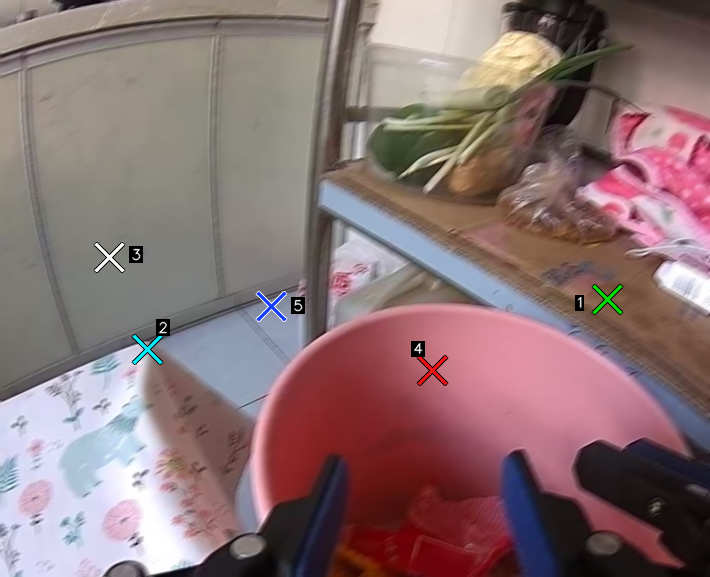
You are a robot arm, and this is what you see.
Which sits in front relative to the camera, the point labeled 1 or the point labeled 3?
the point labeled 1
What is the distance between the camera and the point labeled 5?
about 1146 millimetres
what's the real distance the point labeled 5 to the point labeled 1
about 950 millimetres
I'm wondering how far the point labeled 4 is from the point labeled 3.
about 810 millimetres
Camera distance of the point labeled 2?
about 252 millimetres
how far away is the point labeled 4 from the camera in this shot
about 274 millimetres
